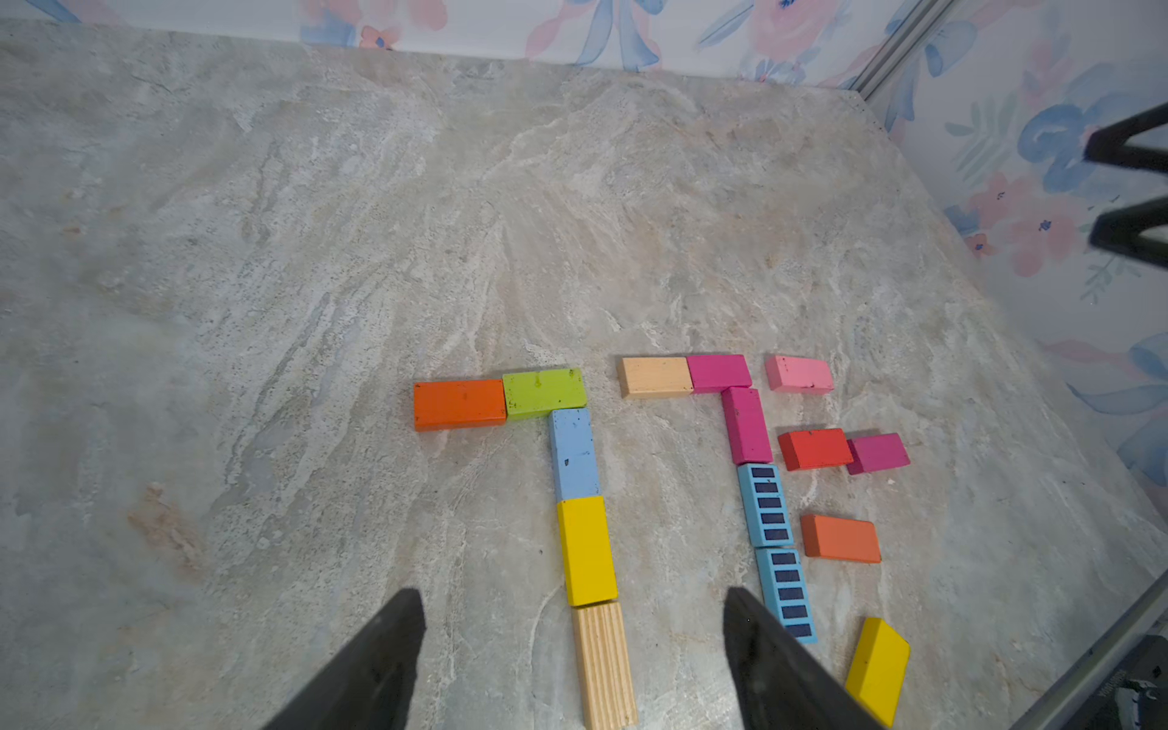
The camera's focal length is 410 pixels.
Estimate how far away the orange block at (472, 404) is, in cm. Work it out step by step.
True span ≈ 6.0 cm
Opposite edges: (414, 407), (505, 403)
Apparent span = sqrt((505 - 414)^2 + (407 - 403)^2) = 91 px
Depth = focal length * true span / apparent span = 410 * 6.0 / 91 = 27.0 cm
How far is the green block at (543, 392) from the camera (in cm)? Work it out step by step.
True span ≈ 5.8 cm
Opposite edges: (505, 398), (583, 387)
Apparent span = sqrt((583 - 505)^2 + (398 - 387)^2) = 79 px
Depth = focal length * true span / apparent span = 410 * 5.8 / 79 = 30.1 cm
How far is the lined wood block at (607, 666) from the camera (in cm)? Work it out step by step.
True span ≈ 3.1 cm
Opposite edges: (578, 671), (629, 663)
Apparent span = sqrt((629 - 578)^2 + (671 - 663)^2) = 52 px
Depth = focal length * true span / apparent span = 410 * 3.1 / 52 = 24.4 cm
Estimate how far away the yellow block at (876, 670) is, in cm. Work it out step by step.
True span ≈ 3.7 cm
Opposite edges: (851, 664), (904, 677)
Apparent span = sqrt((904 - 851)^2 + (677 - 664)^2) = 55 px
Depth = focal length * true span / apparent span = 410 * 3.7 / 55 = 27.6 cm
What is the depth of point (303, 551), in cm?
24.0
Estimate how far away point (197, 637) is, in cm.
21.4
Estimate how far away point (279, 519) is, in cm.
24.3
